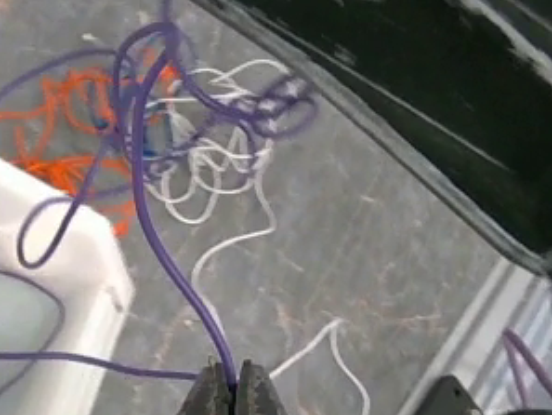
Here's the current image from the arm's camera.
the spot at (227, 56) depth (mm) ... 527
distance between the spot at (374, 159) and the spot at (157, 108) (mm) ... 194
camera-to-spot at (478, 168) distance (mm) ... 121
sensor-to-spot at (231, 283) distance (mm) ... 458
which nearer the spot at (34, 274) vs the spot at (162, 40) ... spot at (34, 274)
